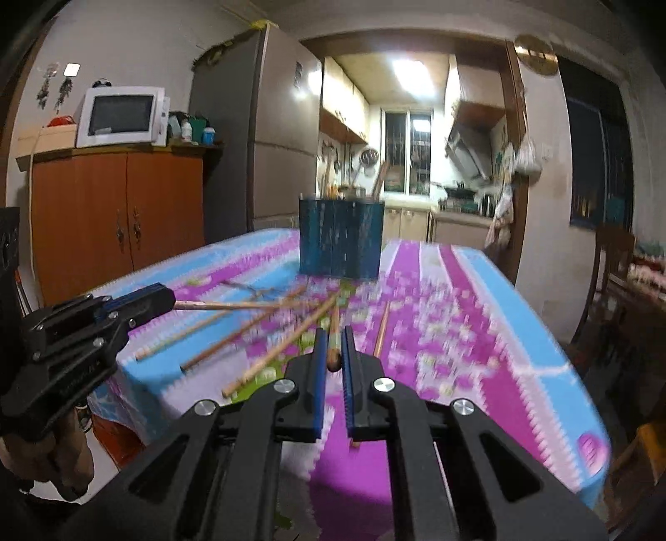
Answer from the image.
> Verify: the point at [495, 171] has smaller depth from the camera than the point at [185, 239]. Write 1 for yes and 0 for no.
0
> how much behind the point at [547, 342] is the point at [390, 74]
1.927 m more distance.
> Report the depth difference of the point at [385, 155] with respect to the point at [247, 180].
About 2.427 m further away.
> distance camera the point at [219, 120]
Depth: 1.018 m.
